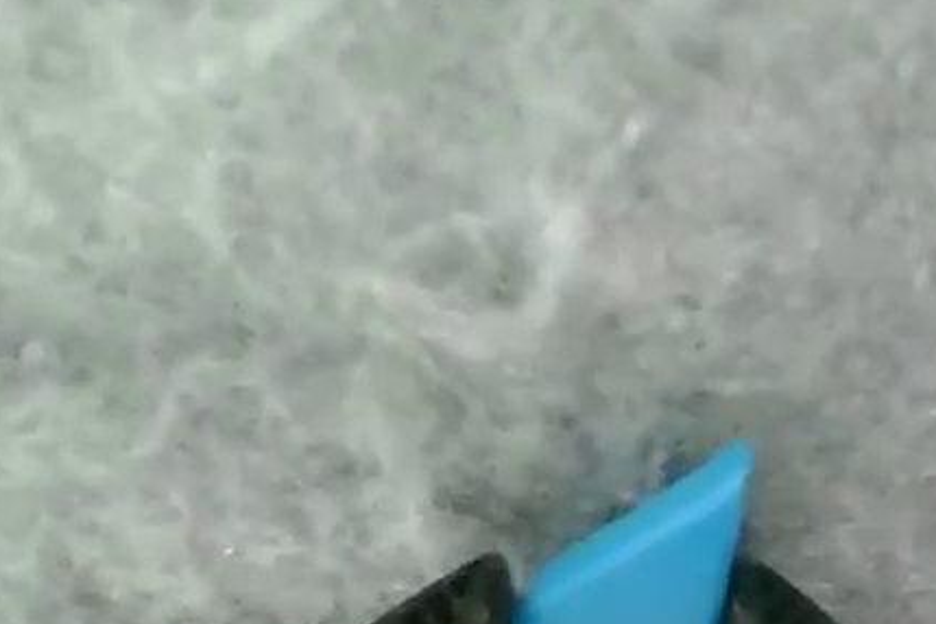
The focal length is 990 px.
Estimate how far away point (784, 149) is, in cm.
9.8
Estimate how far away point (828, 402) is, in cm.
10.9
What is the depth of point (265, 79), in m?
0.096
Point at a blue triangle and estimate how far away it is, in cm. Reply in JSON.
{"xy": [636, 616], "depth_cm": 11.2}
